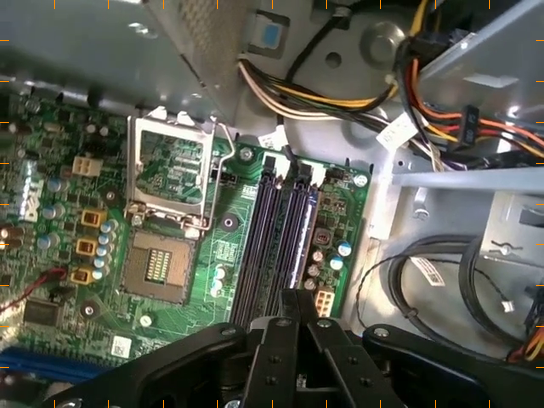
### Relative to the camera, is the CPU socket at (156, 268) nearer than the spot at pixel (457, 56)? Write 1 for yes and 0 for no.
0

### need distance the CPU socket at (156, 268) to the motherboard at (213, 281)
1.4 inches

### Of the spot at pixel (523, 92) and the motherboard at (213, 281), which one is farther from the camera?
the motherboard at (213, 281)

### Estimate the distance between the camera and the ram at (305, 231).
7.9 inches

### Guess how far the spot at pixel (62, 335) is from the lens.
8.4 inches

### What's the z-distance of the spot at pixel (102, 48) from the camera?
3.9 inches

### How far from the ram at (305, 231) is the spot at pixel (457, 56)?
4.5 inches

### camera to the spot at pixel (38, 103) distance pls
7.8 inches

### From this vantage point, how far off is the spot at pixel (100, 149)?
7.8 inches

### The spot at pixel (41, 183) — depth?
8.0 inches

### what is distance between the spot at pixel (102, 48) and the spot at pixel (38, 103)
5.3 inches

